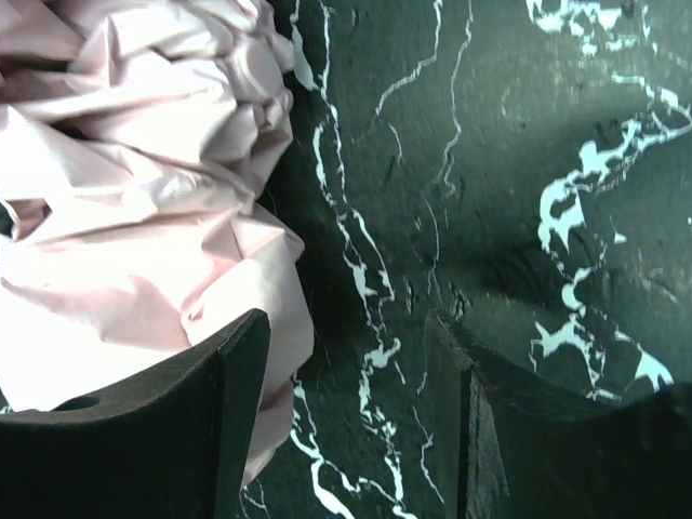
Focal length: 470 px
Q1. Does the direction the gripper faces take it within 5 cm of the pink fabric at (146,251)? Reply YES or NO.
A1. NO

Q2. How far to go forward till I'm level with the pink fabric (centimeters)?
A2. Roughly 3.3 cm.

